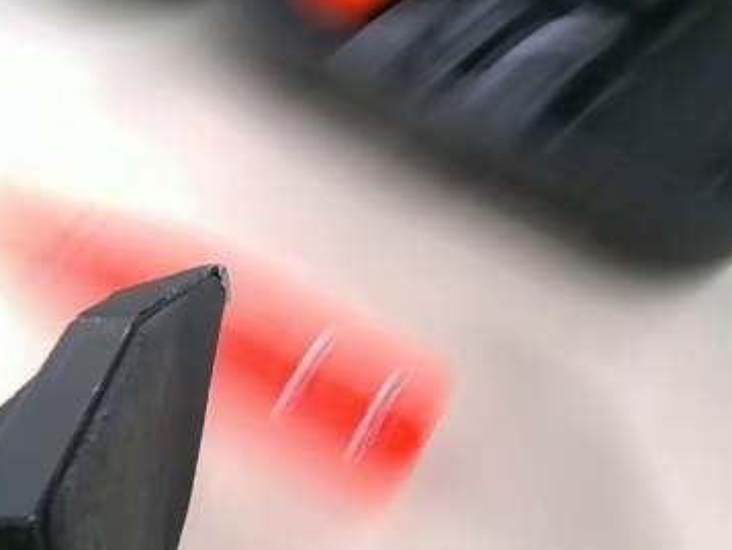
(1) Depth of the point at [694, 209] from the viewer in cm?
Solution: ~14.6 centimetres
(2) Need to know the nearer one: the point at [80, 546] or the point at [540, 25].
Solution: the point at [80, 546]
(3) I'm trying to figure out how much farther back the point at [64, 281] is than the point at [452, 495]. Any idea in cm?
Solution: ~2.2 centimetres
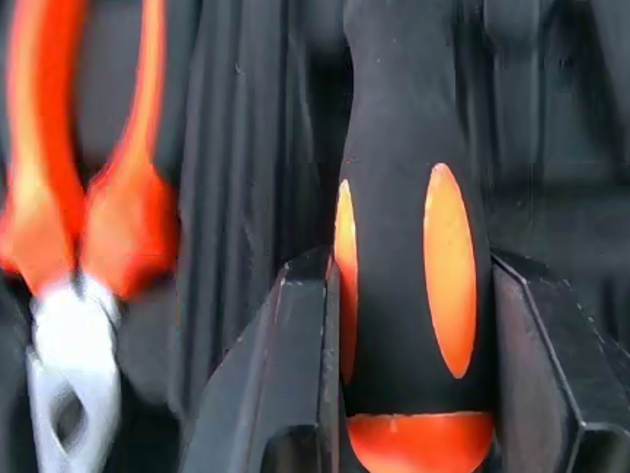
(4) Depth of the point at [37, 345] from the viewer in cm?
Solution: ~12.8 centimetres
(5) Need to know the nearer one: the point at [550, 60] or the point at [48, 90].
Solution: the point at [550, 60]
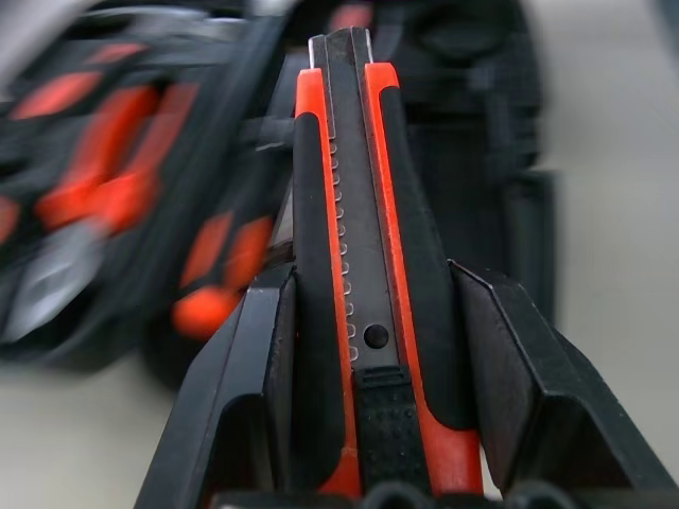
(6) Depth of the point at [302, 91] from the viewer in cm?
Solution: ~11.4 centimetres
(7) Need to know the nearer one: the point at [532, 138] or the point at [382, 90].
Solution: the point at [382, 90]
